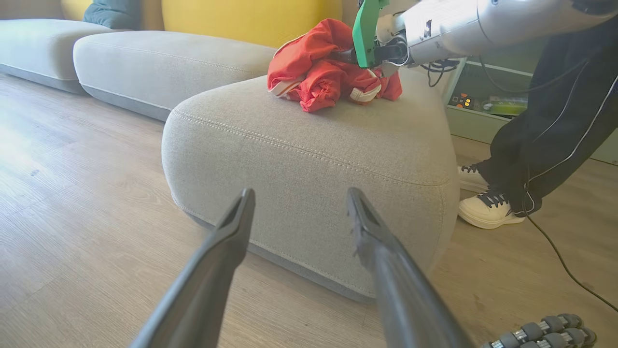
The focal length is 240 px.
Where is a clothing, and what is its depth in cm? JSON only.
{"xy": [329, 72], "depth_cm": 39.8}
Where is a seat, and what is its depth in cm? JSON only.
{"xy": [309, 154], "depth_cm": 37.1}
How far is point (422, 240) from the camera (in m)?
0.339
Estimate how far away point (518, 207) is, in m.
0.755
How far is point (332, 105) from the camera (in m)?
0.426
